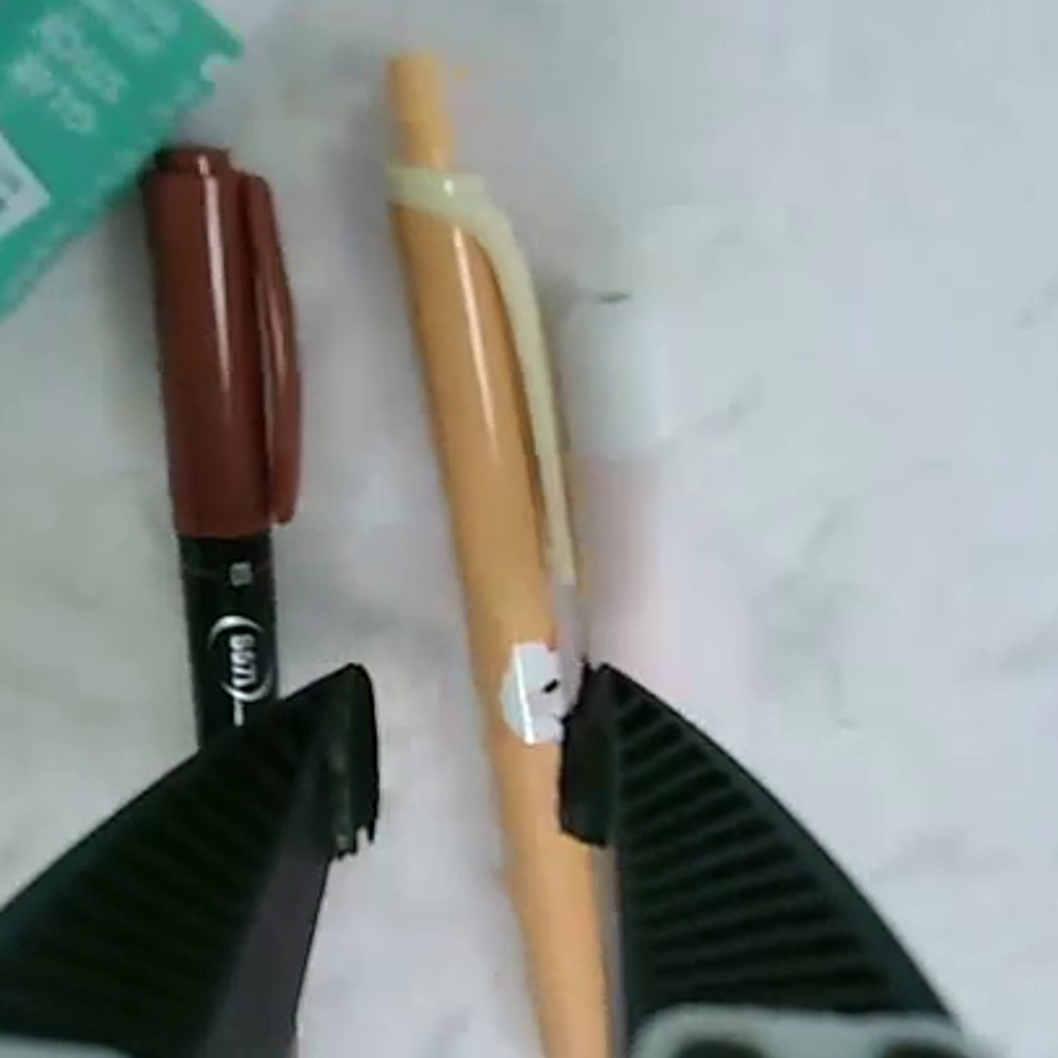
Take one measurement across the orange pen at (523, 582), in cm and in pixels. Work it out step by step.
True span ≈ 1.5 cm
Opposite edges: (464, 592), (577, 573)
Span in the image = √((577 - 464)² + (592 - 573)²) = 115 px
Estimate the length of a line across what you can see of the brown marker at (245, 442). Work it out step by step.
True span ≈ 1.5 cm
Opposite edges: (168, 450), (300, 437)
Span in the image = √((300 - 168)² + (450 - 437)²) = 133 px
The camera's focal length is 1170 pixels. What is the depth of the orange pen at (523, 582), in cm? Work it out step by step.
Distance from the camera = focal length · true span / span in the image = 1170 · 1.5 / 115 = 15.3 cm
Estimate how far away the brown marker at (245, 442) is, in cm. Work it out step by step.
Distance from the camera = focal length · true span / span in the image = 1170 · 1.5 / 133 = 13.2 cm
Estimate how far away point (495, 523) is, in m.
0.145
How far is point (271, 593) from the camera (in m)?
0.143
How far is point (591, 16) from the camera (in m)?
0.128
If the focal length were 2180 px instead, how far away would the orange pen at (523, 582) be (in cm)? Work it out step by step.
Distance from the camera = focal length · true span / span in the image = 2180 · 1.5 / 115 = 28.4 cm
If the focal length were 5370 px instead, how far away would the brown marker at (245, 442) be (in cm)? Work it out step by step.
Distance from the camera = focal length · true span / span in the image = 5370 · 1.5 / 133 = 60.6 cm
